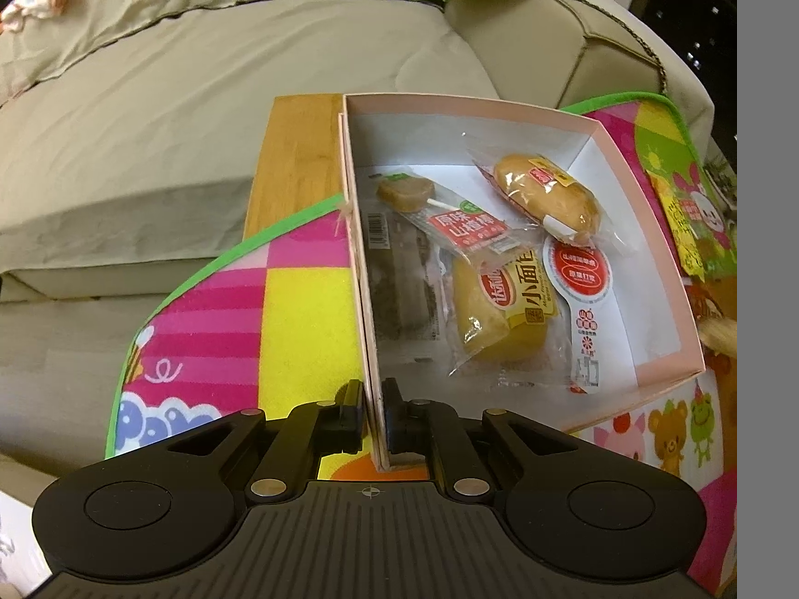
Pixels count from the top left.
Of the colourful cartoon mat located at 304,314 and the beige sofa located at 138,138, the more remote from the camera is the beige sofa.
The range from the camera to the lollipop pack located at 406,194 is 19.8 cm.
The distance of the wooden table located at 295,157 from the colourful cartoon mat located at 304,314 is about 12.6 cm.
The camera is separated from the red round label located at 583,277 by 18.8 cm.
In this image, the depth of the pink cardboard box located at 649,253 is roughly 16.3 cm.
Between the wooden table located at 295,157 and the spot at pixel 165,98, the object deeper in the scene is the spot at pixel 165,98.
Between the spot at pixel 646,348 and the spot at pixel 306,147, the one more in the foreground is the spot at pixel 646,348.
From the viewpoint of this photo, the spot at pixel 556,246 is 19.3 cm away.
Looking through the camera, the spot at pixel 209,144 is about 31.0 cm away.
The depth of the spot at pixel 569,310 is 18.3 cm.
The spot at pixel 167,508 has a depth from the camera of 4.9 cm.
